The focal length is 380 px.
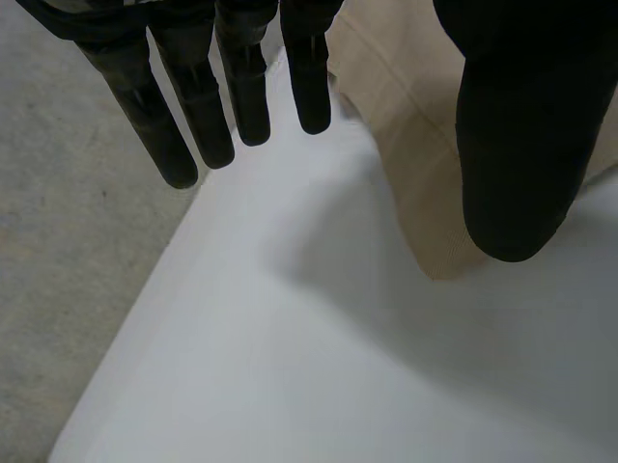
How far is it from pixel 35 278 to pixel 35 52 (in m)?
0.262

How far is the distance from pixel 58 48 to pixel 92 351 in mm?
375

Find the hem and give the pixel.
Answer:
(410, 164)

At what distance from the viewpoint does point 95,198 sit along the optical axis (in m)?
0.474

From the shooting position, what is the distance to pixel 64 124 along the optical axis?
0.448m

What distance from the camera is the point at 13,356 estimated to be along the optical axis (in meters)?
0.454

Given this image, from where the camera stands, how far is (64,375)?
483mm

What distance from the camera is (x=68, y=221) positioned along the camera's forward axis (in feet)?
1.519

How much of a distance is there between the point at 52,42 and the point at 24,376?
15.79 inches

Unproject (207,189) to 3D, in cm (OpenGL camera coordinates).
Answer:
(-13.8, 6.1, -50.8)

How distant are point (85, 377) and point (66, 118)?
1.087 ft

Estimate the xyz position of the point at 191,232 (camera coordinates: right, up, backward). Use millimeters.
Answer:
(-148, 2, -473)

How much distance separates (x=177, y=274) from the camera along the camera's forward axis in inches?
17.40

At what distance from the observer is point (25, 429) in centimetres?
47.1

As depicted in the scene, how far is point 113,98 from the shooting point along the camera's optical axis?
1.541ft
